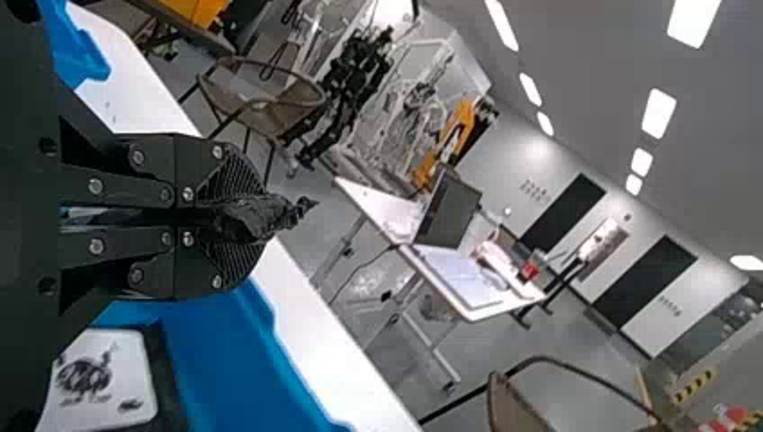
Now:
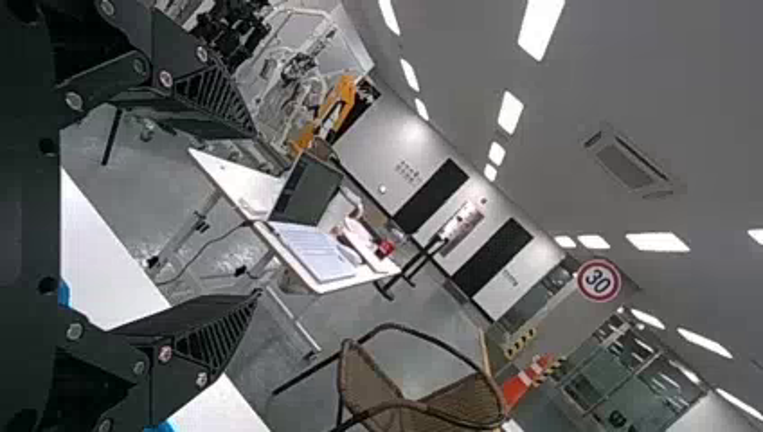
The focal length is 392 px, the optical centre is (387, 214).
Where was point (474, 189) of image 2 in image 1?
[614, 205]
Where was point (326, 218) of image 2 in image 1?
[466, 241]
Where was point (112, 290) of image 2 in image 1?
[295, 315]
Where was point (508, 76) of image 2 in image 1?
[653, 73]
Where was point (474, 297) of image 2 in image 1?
[623, 329]
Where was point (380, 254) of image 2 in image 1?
[522, 279]
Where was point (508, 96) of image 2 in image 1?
[655, 94]
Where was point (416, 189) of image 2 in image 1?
[544, 209]
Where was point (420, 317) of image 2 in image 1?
[561, 349]
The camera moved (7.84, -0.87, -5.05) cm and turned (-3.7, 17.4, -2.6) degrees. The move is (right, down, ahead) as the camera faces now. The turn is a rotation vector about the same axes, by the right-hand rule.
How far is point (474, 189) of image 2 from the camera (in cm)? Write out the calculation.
Match in image 1: (614, 205)
Lens distortion: small
With the camera's turn undone = (614, 205) rotated by (3.7, -17.4, 2.6) degrees = (476, 189)
Disparity in x = 476 - 474 = 2 px, too small to triangulate
Estimated depth ~ 945.9 cm
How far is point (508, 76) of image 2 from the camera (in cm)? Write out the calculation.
Match in image 1: (653, 73)
Lens distortion: small
With the camera's turn undone = (653, 73) rotated by (3.7, -17.4, 2.6) degrees = (514, 74)
Disparity in x = 514 - 508 = 6 px, too small to triangulate
Estimated depth ~ 439.2 cm
